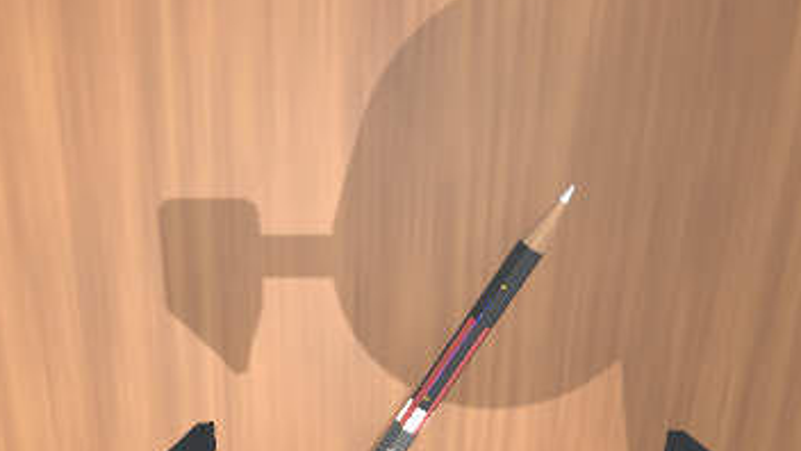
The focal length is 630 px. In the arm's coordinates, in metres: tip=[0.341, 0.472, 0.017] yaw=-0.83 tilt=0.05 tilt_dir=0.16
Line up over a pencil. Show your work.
Pencil: at (419, 406)
Where the gripper would land: (435, 399)
Error right in the image ≈ -0.004 m
Error up in the image ≈ -0.003 m
Image right, in the arm's axes = (cos(yaw), sin(yaw)) = (cos(-0.83), sin(-0.83)) = (0.675, -0.738)
Image up, in the arm's axes = (-sin(yaw), cos(yaw)) = (0.738, 0.675)
Move = error right * image right + error up * image up = -0.004 * (0.675, -0.738) + (-0.003) * (0.738, 0.675) = (-0.005, 0.001) m
Goal = tip + move = (0.341, 0.472) + (-0.005, 0.001) = (0.336, 0.473) m
Length of the move = sqrt((-0.005)^2 + 0.001^2) = 0.005 m
Lined up before moving (within 0.02 m)? 0.005 < 0.02, so yes
